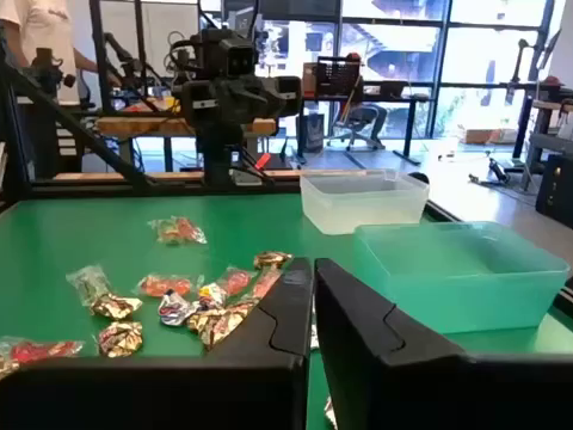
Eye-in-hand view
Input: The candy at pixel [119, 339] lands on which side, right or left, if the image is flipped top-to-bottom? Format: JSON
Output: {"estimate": "left"}
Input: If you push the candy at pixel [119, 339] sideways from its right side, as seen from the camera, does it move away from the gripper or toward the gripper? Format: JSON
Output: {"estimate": "away from the gripper"}
